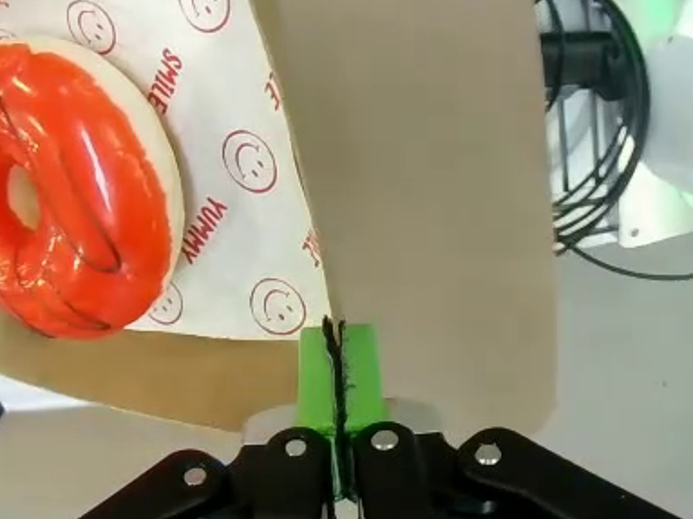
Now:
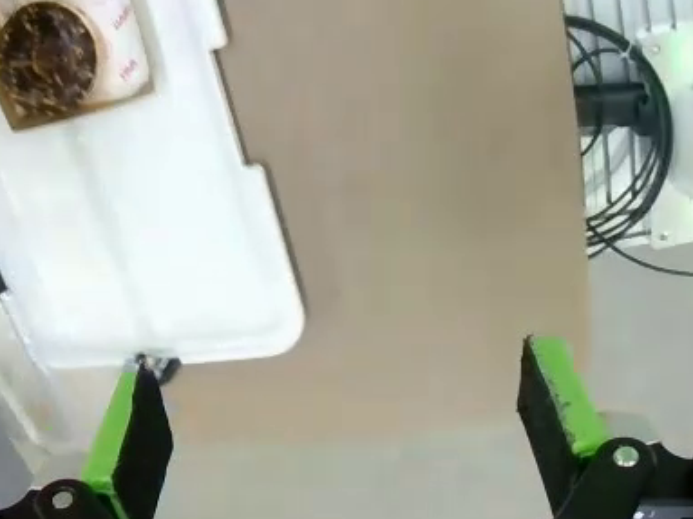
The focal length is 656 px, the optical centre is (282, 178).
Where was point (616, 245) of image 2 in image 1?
[577, 244]
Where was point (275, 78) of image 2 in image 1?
hidden
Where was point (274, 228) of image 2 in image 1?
hidden
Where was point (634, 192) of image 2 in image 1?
[598, 178]
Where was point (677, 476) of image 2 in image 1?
on the gripper
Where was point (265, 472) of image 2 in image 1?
hidden
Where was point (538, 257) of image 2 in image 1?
[486, 257]
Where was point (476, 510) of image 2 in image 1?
out of view
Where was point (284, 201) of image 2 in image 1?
hidden
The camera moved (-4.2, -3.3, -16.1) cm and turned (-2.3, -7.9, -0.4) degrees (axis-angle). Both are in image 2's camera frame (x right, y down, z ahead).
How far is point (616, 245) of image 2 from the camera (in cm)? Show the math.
Match in image 1: (577, 244)
Lens distortion: too large to triangulate
Depth ≈ 63.8 cm
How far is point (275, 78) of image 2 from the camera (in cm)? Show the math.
Match in image 1: hidden, so can't triangulate
Depth ≈ 50.6 cm
